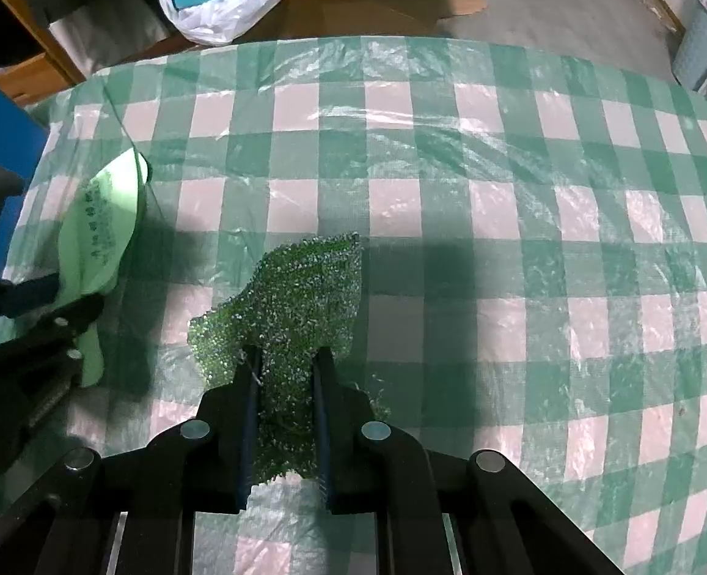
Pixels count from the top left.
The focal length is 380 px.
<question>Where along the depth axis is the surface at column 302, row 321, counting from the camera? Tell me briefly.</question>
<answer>About 0.129 meters from the camera.</answer>
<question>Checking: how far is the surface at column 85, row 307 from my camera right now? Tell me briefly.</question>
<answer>The depth is 0.173 meters.</answer>
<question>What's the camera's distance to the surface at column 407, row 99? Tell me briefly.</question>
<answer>Roughly 0.219 meters.</answer>
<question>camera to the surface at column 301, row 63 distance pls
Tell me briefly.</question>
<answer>Roughly 0.220 meters.</answer>
